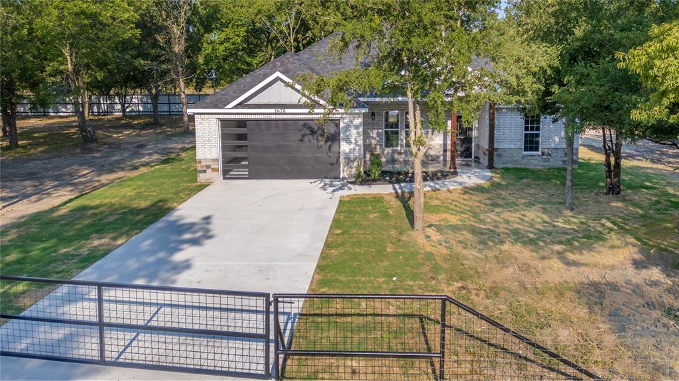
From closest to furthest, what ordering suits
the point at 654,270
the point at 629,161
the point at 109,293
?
the point at 109,293 < the point at 654,270 < the point at 629,161

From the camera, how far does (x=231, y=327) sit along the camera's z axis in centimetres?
888

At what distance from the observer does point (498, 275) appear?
11578 millimetres

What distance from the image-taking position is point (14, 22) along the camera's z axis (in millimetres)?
24141

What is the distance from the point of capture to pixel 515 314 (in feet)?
31.8

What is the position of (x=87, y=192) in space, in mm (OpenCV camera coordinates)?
(-9183, 73, 20094)

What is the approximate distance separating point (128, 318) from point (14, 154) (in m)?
24.9

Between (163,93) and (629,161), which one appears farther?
(163,93)

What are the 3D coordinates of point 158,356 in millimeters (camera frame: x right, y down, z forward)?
(-2561, 2350, 7805)

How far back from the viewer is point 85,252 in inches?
507

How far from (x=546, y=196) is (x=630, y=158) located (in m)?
10.9

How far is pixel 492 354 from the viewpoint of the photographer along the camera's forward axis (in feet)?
27.2

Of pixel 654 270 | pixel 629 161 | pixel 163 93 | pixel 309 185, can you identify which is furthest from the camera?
pixel 163 93

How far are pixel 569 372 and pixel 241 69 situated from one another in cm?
3930

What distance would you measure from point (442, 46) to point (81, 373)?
9.76 m

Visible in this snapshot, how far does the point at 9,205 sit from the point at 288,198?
9182 mm

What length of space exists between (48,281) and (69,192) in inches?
570

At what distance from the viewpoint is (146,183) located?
2131cm

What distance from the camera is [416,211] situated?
47.3 ft

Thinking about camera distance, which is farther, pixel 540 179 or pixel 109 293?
pixel 540 179

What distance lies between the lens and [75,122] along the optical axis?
1759 inches

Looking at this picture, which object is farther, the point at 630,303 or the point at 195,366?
the point at 630,303

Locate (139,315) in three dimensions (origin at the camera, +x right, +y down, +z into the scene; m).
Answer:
(-3.41, 2.12, 9.38)
